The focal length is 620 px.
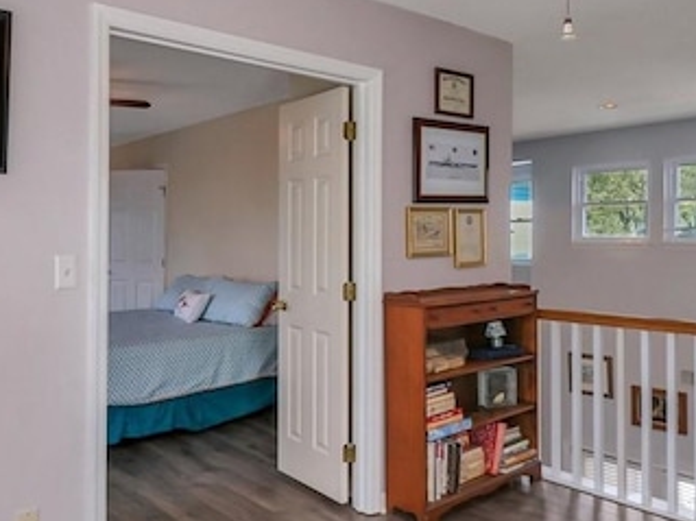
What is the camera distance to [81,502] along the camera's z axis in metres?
2.17

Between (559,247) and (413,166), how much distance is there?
183 inches

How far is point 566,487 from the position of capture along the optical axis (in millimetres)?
3176

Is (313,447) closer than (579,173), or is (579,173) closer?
(313,447)

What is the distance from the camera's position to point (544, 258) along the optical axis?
7.31 meters

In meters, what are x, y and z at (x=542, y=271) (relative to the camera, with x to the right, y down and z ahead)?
(2.36, 0.13, 7.36)

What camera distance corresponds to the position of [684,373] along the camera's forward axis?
5.95 meters

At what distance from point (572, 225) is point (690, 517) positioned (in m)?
4.65

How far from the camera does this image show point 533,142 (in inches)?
291

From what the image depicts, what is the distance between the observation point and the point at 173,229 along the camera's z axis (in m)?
6.35

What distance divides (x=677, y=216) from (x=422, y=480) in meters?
4.70

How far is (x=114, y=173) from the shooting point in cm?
685

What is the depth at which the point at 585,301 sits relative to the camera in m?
6.87

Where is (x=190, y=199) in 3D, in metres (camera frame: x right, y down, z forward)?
(-1.49, -0.60, 6.11)

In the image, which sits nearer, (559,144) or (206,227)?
(206,227)

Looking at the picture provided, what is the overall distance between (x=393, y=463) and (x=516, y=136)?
5145 millimetres

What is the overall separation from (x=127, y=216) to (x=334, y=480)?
4508 mm

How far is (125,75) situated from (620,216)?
5.09m

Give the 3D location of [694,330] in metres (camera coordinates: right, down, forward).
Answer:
(1.55, 0.31, 2.67)

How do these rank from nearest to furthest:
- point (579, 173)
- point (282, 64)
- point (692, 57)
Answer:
point (282, 64), point (692, 57), point (579, 173)

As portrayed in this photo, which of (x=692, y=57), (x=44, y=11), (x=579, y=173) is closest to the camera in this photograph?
(x=44, y=11)

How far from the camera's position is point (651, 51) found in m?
3.63

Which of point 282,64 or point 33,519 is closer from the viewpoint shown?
point 33,519
